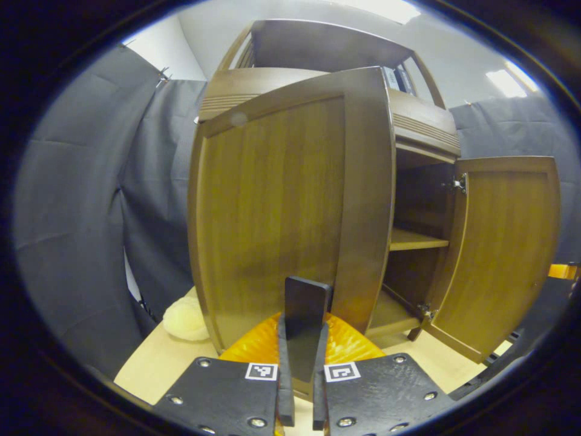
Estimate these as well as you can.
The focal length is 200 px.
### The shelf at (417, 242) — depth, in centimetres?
37.6cm from the camera.

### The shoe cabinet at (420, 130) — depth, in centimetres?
30.9cm from the camera.

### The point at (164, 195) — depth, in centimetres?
79.6cm from the camera.

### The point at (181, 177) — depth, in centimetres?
82.9cm from the camera.

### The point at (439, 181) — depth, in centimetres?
40.8cm from the camera.

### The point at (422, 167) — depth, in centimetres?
48.1cm from the camera.

